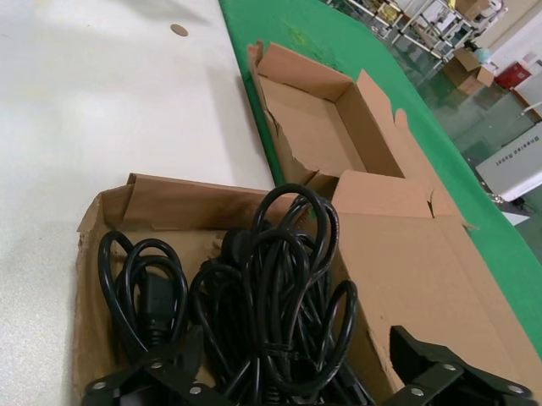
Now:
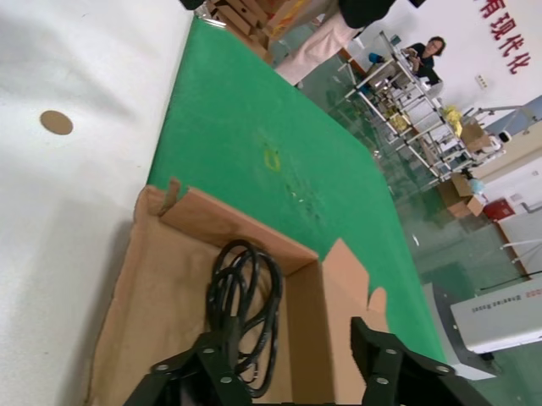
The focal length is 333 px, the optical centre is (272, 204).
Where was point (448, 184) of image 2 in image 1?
[453, 63]
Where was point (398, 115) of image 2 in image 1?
[385, 5]
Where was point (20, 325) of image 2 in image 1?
[222, 116]
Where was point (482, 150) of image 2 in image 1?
[481, 15]
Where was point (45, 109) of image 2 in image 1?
[170, 24]
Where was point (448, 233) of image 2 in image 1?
[465, 114]
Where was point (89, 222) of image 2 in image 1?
[222, 77]
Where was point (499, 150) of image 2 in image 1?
[500, 9]
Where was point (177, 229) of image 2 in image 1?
[265, 77]
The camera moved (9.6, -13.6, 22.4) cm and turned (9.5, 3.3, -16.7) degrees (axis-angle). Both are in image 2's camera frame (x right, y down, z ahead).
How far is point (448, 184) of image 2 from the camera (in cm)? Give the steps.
Same point in image 1: (453, 63)
Lens distortion: small
Without the rotation = (453, 63) rotated by (-9.5, -3.3, 16.7) degrees = (445, 177)
Parallax in y = 177 - 184 = -7 px, too small to triangulate
Estimated depth ~ 496.9 cm
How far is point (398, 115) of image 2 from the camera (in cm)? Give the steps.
Same point in image 1: (385, 5)
Lens distortion: small
Without the rotation = (385, 5) rotated by (-9.5, -3.3, 16.7) degrees = (397, 110)
Parallax in y = 110 - 115 = -5 px, too small to triangulate
Estimated depth ~ 418.8 cm
